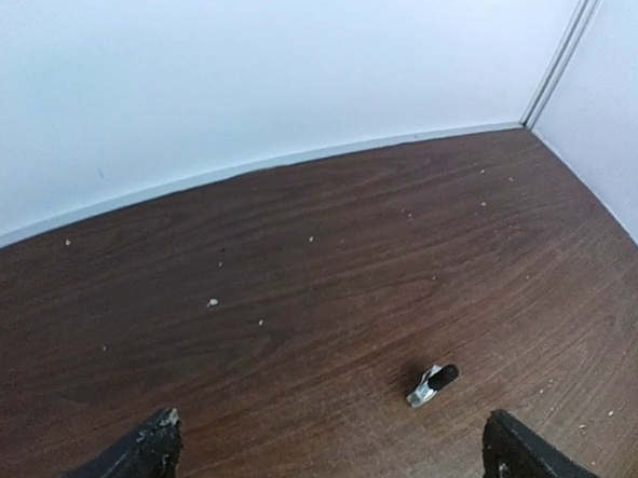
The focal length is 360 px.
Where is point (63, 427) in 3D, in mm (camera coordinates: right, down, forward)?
(-246, 178, 256)

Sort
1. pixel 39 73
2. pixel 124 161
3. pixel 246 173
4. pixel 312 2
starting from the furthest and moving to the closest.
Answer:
pixel 246 173
pixel 124 161
pixel 312 2
pixel 39 73

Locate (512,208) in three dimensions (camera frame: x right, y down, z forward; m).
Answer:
(0.309, -0.050, 0.525)

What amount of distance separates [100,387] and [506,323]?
17.84 inches

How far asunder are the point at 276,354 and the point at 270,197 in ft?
0.691

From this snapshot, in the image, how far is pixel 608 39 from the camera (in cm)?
50.4

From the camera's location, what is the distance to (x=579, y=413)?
321mm

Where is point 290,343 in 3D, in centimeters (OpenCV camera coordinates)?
(-2.8, 10.3, 34.9)

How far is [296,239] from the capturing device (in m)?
0.431

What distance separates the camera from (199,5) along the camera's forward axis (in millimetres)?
321

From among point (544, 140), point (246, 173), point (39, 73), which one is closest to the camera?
point (39, 73)

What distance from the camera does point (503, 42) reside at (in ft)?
1.770

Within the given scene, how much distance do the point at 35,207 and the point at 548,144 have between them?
0.993 m

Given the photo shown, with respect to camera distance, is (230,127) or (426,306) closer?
(426,306)

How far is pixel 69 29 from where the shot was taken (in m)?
0.268

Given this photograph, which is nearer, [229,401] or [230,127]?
[229,401]

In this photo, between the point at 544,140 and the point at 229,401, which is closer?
the point at 229,401

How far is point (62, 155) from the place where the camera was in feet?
1.191

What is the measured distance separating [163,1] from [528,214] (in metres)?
0.586

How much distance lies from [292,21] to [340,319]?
351 mm

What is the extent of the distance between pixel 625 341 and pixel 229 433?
0.546 metres

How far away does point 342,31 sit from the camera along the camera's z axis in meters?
0.421

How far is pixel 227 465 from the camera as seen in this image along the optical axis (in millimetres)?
267
